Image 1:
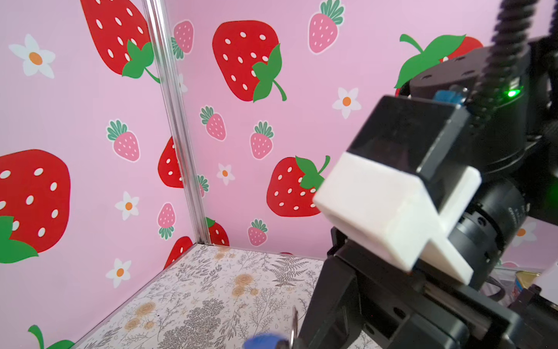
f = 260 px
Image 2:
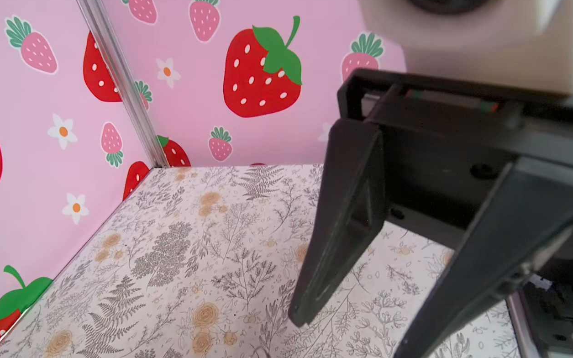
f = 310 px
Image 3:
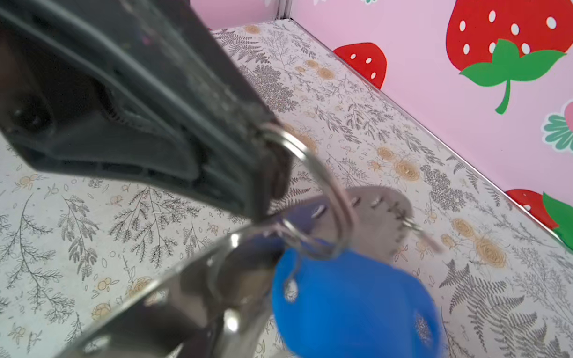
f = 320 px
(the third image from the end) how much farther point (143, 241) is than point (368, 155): 59.3 cm
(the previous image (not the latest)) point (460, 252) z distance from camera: 10.2 cm
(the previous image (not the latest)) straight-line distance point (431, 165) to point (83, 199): 70.6 cm
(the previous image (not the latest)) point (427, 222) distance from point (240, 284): 35.4 cm
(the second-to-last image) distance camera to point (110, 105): 71.6 cm
